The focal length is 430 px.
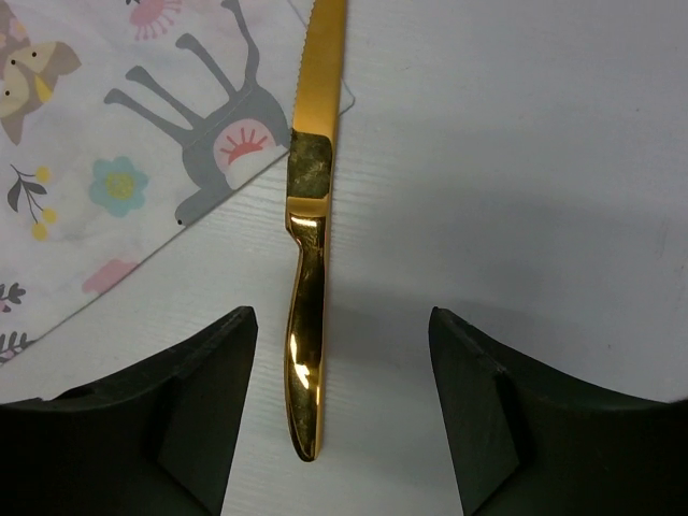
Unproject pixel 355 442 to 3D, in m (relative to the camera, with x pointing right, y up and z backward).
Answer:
(0.007, -0.083, -0.188)

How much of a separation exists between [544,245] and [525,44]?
81 mm

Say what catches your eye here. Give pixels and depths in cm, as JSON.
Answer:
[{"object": "gold knife", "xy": [306, 324], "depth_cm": 18.0}]

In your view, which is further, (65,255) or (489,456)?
(65,255)

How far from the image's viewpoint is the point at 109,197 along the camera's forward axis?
0.188m

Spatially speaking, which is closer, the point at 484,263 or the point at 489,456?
the point at 489,456

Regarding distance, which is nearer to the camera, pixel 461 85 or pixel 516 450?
pixel 516 450

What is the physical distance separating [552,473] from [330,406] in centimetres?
13.5

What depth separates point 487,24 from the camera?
16.9 centimetres

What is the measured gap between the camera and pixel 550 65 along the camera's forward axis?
168 mm

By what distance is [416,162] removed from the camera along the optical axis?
0.176 meters

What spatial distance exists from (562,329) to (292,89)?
0.151 metres

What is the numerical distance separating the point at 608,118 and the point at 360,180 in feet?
0.335

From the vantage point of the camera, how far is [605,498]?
2.14 inches

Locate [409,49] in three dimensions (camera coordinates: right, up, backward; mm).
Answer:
(28, 84, -172)

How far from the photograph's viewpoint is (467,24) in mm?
169

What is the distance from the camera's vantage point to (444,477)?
0.609 feet

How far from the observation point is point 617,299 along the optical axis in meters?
0.173
